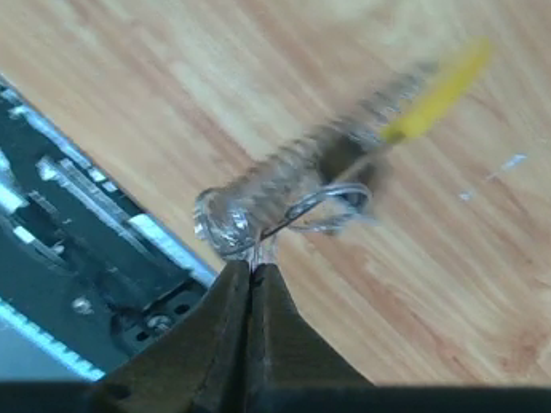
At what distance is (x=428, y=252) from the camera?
375 mm

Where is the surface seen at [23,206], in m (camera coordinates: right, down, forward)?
(-0.147, 0.000, 0.362)

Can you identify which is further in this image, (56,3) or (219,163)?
(219,163)

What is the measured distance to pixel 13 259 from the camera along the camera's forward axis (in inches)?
14.95

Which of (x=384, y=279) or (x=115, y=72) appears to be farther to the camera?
(x=384, y=279)

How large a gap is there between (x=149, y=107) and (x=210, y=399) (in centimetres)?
27.4

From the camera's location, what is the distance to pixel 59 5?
301 mm

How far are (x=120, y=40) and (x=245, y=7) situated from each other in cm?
6.5

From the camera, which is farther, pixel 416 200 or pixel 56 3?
pixel 416 200

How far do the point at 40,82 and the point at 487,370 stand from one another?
0.34 metres

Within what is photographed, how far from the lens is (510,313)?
0.40m

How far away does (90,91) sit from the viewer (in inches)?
12.78

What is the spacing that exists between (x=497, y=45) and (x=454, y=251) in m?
0.13

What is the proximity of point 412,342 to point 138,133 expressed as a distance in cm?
22.4

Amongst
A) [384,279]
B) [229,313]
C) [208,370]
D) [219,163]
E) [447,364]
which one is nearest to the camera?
[208,370]

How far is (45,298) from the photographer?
1.298ft

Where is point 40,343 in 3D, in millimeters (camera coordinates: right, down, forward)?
(-157, 92, 417)

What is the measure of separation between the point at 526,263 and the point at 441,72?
0.458ft

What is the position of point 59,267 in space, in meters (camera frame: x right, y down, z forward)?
(-0.132, 0.037, 0.382)

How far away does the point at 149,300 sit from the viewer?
0.40 m

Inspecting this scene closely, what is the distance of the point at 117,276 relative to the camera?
0.39m

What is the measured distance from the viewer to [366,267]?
38.1cm

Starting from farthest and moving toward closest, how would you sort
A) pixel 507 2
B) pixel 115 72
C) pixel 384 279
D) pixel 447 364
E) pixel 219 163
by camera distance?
pixel 447 364
pixel 384 279
pixel 219 163
pixel 115 72
pixel 507 2
